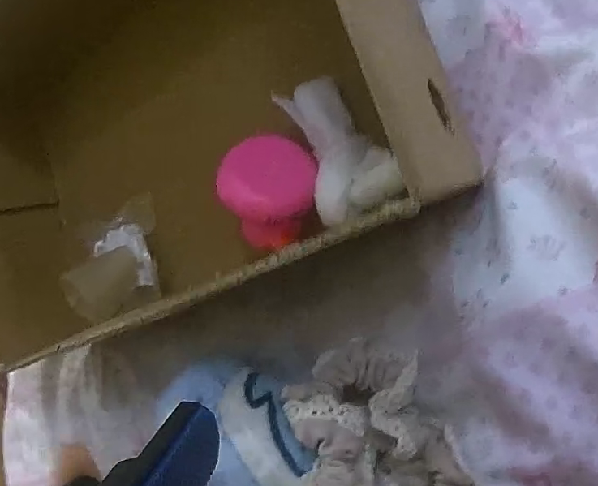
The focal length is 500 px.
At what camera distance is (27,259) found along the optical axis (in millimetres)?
299

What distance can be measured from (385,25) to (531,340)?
0.101m

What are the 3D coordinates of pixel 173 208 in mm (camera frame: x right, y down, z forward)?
(-69, -19, 266)

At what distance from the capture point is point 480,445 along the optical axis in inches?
5.62

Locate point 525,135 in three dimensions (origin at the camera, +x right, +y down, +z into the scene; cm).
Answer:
(8.2, -4.1, 16.7)

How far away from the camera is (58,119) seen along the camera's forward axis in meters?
0.326

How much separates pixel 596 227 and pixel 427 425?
8.3 centimetres

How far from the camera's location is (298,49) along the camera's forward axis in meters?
0.221

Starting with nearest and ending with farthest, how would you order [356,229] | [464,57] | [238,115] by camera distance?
1. [356,229]
2. [464,57]
3. [238,115]

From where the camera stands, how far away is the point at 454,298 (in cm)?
15.4

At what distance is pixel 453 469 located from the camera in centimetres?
13.7

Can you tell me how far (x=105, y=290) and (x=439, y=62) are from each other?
201mm

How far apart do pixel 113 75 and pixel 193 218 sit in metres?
0.117

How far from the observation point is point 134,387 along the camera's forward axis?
0.264m

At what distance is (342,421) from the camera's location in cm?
14.3

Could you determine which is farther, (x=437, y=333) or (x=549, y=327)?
(x=437, y=333)

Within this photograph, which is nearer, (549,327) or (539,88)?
(549,327)

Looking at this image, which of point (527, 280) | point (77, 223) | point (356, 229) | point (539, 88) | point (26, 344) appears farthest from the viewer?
point (77, 223)

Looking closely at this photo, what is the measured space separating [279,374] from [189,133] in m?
0.135

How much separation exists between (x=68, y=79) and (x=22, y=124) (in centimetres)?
4.8

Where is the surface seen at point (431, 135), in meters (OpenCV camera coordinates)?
(0.035, -0.029, 0.129)

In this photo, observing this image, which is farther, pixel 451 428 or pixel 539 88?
pixel 539 88

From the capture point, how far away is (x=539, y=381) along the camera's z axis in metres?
0.131
